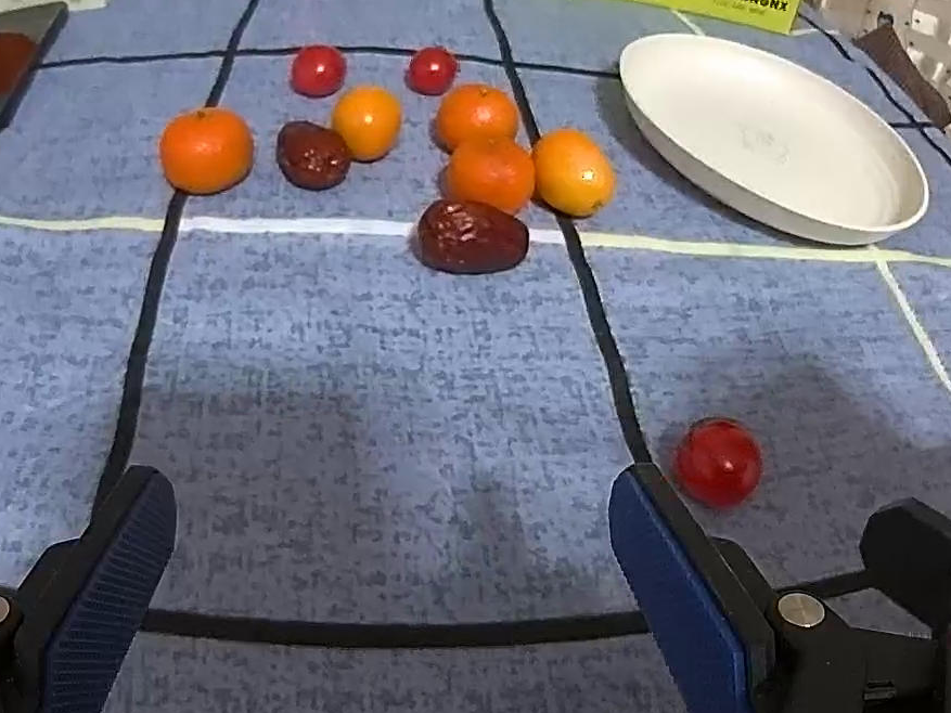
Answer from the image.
- the white plate depth: 13 in
- the orange seen at x=207, y=145 depth: 10 in
- real distance the white plate seen at x=749, y=126 to the orange seen at x=207, y=145: 12 in
